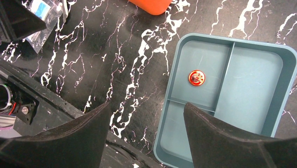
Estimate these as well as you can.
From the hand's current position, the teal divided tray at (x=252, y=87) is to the right.
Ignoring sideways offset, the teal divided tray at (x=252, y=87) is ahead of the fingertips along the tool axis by 6.1 cm.
